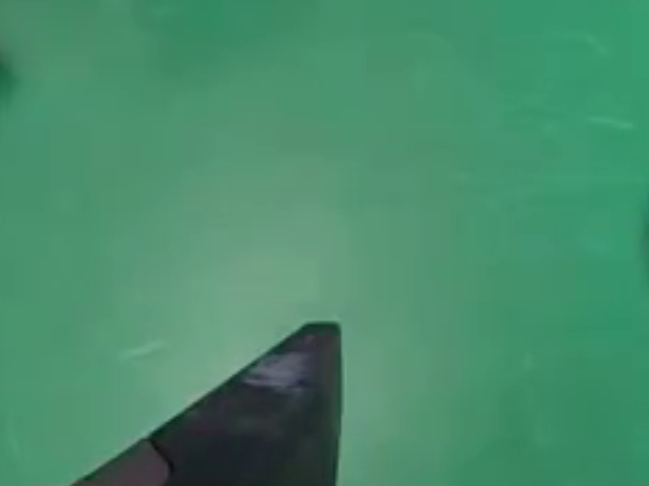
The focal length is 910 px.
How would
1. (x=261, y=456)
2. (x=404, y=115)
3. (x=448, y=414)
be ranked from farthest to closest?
1. (x=404, y=115)
2. (x=448, y=414)
3. (x=261, y=456)

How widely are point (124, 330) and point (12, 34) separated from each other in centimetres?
11.3

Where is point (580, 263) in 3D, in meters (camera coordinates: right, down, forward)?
(0.082, 0.007, 0.284)

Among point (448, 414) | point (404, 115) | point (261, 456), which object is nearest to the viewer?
point (261, 456)

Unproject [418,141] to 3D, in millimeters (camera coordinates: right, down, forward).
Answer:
(32, -34, 301)

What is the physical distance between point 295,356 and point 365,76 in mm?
225

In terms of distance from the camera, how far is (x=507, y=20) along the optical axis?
12.16 inches

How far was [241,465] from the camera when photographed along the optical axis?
0.072 metres

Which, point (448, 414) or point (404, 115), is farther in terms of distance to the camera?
point (404, 115)

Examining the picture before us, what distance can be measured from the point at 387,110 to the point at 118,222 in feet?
0.309

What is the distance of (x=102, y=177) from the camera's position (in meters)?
0.310

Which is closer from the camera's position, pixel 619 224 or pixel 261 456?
pixel 261 456

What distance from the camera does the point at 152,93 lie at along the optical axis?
316 mm

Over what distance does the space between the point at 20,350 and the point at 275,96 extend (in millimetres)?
113

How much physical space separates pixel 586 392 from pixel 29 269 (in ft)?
0.588

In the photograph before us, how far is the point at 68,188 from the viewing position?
310 mm

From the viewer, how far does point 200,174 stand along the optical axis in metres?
0.306

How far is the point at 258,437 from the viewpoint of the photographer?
0.250ft

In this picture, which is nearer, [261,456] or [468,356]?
[261,456]

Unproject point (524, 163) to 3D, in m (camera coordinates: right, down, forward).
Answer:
(0.066, -0.026, 0.295)

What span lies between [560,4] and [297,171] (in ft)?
0.356

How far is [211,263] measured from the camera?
29.8cm

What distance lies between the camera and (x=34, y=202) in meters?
0.310
